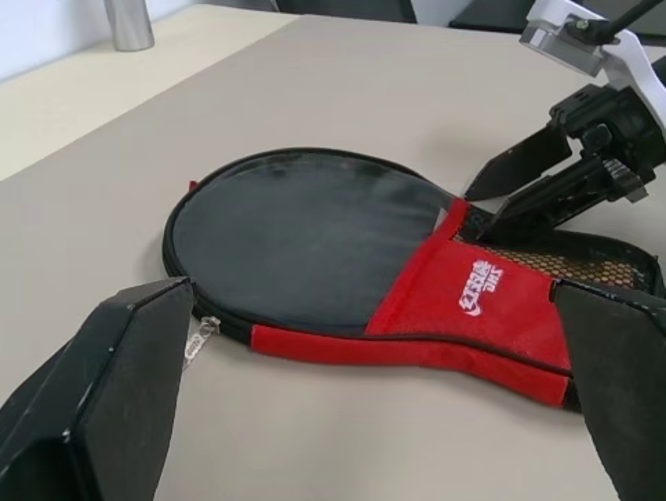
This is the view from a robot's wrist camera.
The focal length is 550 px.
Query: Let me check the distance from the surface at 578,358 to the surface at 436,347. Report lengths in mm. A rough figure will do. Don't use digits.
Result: one hundred sixty-eight millimetres
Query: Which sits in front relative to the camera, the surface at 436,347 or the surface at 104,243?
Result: the surface at 436,347
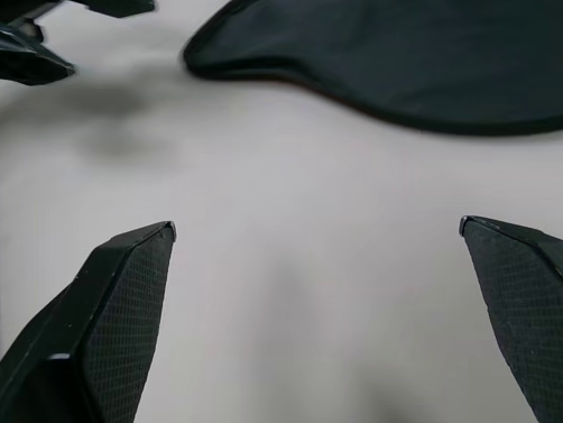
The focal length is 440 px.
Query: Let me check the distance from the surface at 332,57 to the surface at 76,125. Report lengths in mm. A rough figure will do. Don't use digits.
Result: one hundred sixty-nine millimetres
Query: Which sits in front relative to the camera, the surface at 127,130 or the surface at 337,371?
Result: the surface at 337,371
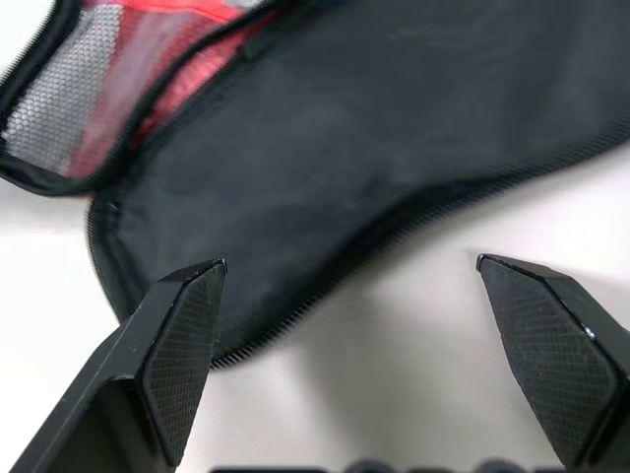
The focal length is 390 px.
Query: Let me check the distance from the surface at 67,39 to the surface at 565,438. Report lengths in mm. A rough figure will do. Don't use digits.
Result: two hundred fifty-seven millimetres
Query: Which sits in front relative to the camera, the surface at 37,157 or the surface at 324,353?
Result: the surface at 324,353
